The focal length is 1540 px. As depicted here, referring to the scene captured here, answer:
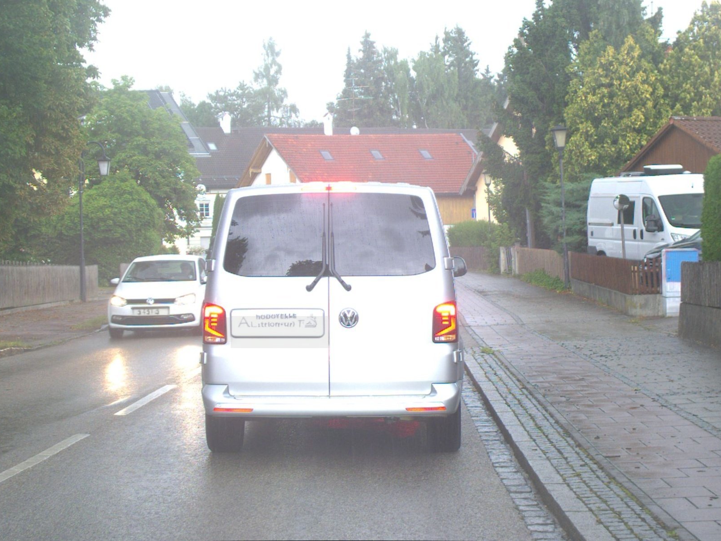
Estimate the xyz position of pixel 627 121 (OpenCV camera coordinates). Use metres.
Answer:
(7.27, -4.01, 42.17)

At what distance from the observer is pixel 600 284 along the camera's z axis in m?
36.1

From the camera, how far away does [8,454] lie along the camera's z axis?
11.0 metres

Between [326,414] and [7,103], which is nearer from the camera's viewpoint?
[326,414]

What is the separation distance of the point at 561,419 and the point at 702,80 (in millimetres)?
31201

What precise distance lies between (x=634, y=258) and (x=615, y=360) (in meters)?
11.7

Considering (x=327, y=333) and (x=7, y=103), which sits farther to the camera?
(x=7, y=103)

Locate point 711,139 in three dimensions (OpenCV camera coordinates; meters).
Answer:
(8.16, -3.03, 36.06)

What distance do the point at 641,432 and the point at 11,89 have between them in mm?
23976

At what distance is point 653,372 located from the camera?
16.9 meters

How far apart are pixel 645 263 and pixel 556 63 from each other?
60.9ft

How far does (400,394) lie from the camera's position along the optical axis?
10401mm

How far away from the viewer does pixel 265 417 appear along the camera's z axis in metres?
10.4

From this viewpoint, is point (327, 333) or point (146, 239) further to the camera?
point (146, 239)

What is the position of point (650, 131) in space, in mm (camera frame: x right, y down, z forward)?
(7882, -3760, 42206)

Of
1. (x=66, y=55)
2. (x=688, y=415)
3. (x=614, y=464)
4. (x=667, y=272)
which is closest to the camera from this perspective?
(x=614, y=464)

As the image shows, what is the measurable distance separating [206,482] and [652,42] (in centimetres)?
3539

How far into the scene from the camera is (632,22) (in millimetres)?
43382

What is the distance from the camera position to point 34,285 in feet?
123

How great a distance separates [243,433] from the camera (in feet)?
34.0

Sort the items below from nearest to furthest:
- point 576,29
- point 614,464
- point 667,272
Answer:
point 614,464, point 667,272, point 576,29

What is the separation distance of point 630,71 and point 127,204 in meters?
24.1

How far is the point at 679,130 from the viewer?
37538 millimetres
